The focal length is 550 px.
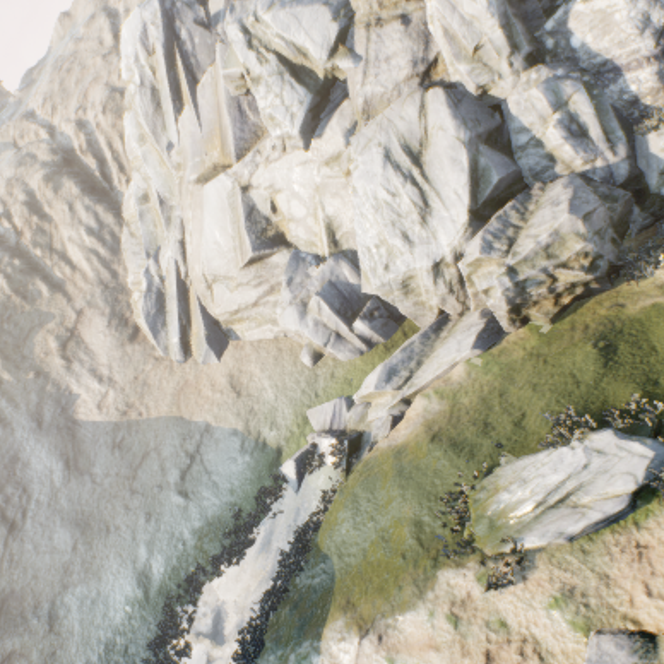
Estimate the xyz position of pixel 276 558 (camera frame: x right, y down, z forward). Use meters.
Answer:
(-1.84, 7.46, 17.15)

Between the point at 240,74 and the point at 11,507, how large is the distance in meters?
23.2

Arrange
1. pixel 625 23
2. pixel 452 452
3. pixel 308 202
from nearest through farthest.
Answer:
pixel 452 452 → pixel 625 23 → pixel 308 202

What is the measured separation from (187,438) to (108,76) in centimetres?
2911

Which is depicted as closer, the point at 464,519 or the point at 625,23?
the point at 464,519

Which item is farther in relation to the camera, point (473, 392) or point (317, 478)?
point (317, 478)

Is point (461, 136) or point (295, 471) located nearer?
point (461, 136)

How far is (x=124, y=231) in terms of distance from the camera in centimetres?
3207

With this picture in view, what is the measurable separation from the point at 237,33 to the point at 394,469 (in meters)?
16.8

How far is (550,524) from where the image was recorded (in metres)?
10.9

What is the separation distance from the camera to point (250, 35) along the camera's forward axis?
21.1 metres

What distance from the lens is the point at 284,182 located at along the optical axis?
72.7ft

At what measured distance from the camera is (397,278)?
59.1 ft

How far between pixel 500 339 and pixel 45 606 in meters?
21.8

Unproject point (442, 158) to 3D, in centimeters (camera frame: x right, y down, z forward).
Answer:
(308, -495, 1722)

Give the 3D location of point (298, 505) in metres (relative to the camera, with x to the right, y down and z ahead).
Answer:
(-1.16, 5.89, 17.92)

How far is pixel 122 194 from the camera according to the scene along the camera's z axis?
3376 cm

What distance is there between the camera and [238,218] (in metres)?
23.7

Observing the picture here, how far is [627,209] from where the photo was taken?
15485 mm

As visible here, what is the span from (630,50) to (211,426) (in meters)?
18.2

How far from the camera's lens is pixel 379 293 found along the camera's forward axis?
18679mm

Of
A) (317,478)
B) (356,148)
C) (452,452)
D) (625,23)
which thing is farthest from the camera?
(356,148)

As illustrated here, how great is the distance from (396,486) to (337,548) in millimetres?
2536
